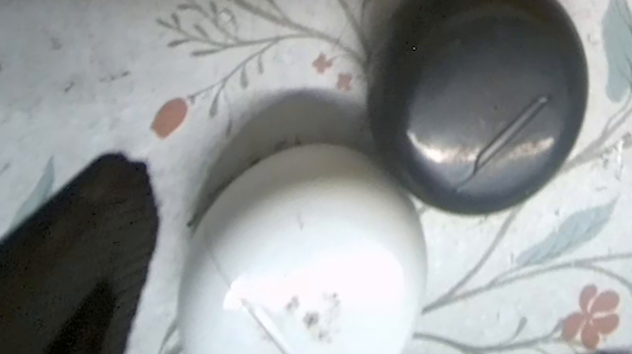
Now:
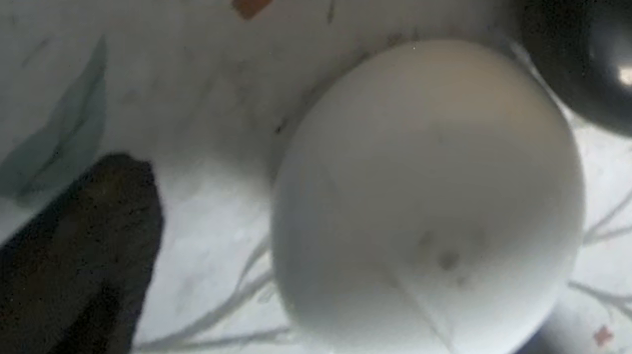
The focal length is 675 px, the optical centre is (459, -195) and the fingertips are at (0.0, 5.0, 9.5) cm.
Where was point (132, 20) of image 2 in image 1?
[73, 144]
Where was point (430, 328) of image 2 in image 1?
out of view
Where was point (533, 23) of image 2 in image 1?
[382, 128]
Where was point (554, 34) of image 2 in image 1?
[391, 138]
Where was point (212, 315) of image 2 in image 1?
out of view
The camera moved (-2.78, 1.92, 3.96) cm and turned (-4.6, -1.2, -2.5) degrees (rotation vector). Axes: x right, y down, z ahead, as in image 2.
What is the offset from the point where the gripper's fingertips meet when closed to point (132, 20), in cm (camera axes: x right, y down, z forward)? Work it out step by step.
In image 1: (73, 144)
Lens distortion: small, but non-square pixels can throw off triangulation
Depth by eye ~ 10.2 cm
Right of the camera ~ -4.9 cm
Down from the camera ~ 3.1 cm
Offset = (right, down, depth) - fingertips = (-4.9, 3.1, 10.2) - (0.0, 5.0, 9.5) = (-4.9, -1.9, 0.7) cm
If I closed now, would that point be between the fingertips? no
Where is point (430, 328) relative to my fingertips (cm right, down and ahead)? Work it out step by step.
In image 1: out of view, so can't triangulate
Depth by eye ~ 9.6 cm
Right of the camera ~ -0.4 cm
Down from the camera ~ 7.0 cm
Offset = (right, down, depth) - fingertips = (-0.4, 7.0, 9.6) - (0.0, 5.0, 9.5) = (-0.4, 2.0, 0.1) cm
If I closed now, would that point be between the fingertips? no
